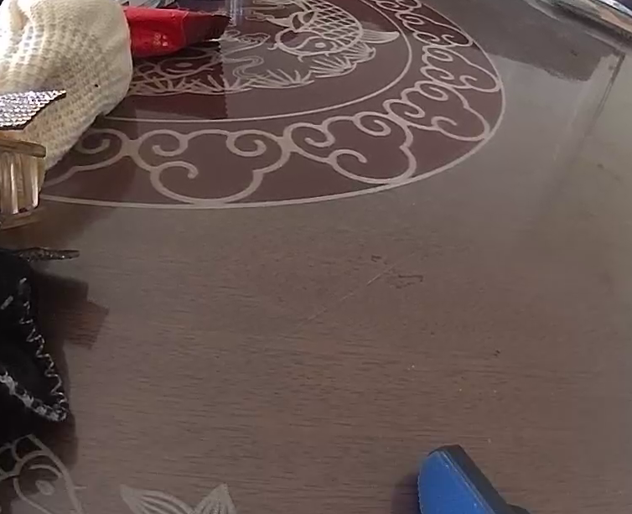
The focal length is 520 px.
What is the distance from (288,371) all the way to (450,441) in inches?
1.84

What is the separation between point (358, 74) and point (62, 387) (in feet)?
0.66

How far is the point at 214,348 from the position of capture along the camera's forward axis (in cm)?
13.1

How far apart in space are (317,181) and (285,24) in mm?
144

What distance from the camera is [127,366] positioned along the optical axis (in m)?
0.12

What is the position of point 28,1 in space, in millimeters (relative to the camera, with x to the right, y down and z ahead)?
(-94, -93, 144)

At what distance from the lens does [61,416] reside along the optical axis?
0.341ft

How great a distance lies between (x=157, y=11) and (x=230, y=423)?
18.4 cm

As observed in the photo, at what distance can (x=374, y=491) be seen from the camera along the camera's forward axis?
113 millimetres

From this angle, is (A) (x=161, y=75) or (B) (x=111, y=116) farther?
(A) (x=161, y=75)

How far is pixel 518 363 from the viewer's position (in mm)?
146

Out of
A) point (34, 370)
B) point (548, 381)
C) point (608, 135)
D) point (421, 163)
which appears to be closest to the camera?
point (34, 370)

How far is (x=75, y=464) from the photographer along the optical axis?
102 millimetres

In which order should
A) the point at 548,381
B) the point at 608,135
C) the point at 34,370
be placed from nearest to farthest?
the point at 34,370, the point at 548,381, the point at 608,135

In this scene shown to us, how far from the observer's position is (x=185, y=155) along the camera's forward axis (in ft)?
0.60

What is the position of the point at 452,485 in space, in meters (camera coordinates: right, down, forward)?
(0.031, 0.047, 0.099)

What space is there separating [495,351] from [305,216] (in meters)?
0.07

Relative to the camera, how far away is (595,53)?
381 mm

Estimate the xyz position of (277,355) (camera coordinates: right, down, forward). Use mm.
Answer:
(-10, 26, 133)

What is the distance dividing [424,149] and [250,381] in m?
0.13

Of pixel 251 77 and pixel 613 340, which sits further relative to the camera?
pixel 251 77

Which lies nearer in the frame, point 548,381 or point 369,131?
point 548,381

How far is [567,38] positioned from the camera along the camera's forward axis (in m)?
0.39
